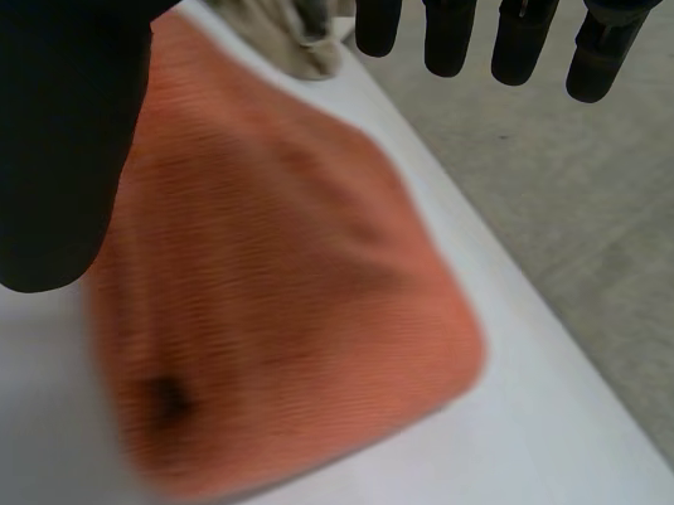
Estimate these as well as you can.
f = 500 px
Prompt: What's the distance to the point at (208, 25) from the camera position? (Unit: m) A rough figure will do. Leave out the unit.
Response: 0.45

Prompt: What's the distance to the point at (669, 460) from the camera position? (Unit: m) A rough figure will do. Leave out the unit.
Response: 0.58

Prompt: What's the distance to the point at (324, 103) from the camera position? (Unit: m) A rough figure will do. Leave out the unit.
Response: 0.53

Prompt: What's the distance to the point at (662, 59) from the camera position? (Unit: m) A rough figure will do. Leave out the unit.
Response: 0.61

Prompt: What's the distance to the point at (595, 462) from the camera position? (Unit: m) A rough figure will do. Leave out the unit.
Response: 0.41

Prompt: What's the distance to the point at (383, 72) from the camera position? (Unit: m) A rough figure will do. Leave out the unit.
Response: 0.87

